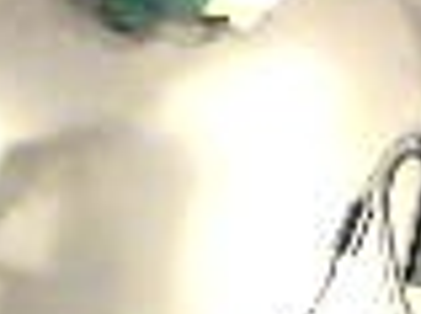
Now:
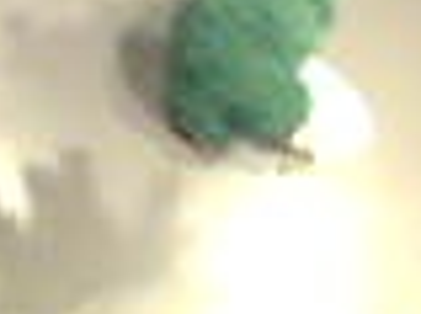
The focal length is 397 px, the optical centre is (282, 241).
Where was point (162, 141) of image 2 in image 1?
[97, 34]
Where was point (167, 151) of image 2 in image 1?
[103, 42]
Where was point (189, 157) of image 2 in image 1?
[123, 43]
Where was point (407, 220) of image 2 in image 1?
[336, 63]
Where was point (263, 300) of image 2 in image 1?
[211, 148]
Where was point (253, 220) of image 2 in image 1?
[190, 83]
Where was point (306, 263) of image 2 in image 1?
[244, 112]
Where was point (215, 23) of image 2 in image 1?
out of view
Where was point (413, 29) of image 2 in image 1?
out of view
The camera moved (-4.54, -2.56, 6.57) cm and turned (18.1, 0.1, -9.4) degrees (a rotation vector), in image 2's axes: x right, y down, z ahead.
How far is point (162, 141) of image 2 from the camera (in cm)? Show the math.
Match in image 1: (97, 34)
Lens distortion: too large to triangulate
Depth by eye ≈ 27.1 cm
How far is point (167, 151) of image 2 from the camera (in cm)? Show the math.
Match in image 1: (103, 42)
Lens distortion: too large to triangulate
Depth by eye ≈ 27.2 cm
